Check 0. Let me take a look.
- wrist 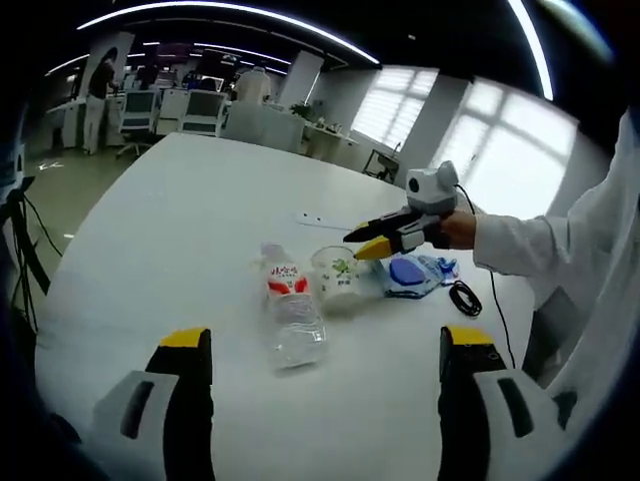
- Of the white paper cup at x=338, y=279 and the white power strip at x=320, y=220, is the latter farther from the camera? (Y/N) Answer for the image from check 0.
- Y
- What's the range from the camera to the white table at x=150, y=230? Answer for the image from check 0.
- 0.253m
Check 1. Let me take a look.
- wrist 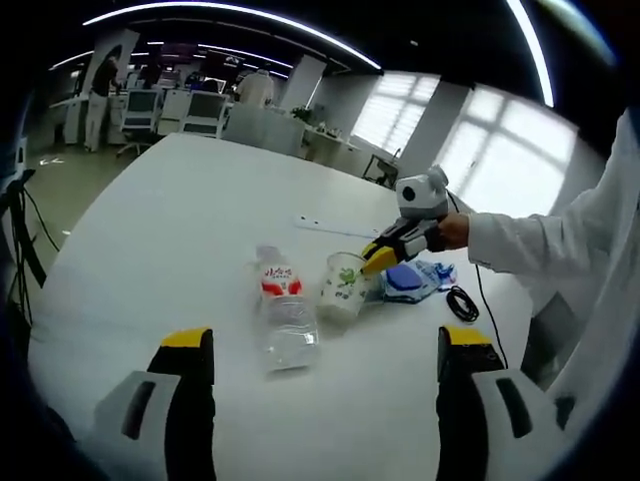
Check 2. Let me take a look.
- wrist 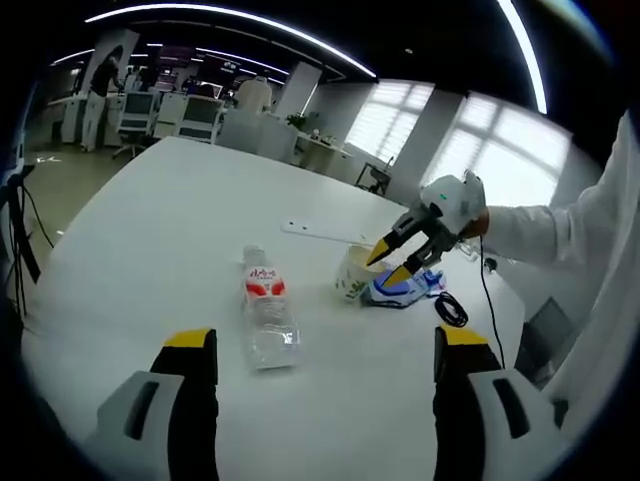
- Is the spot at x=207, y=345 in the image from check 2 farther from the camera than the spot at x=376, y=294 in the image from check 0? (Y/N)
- N
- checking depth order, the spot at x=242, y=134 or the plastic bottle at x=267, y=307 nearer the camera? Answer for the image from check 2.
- the plastic bottle at x=267, y=307
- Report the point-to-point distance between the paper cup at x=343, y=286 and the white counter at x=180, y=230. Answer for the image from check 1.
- 0.272m
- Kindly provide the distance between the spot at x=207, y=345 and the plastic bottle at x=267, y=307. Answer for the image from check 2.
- 0.133m
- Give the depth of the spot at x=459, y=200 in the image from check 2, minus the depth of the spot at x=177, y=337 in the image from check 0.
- 0.143m
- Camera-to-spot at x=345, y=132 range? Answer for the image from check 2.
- 4.547m
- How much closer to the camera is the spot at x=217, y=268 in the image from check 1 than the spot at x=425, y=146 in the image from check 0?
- 2.430m
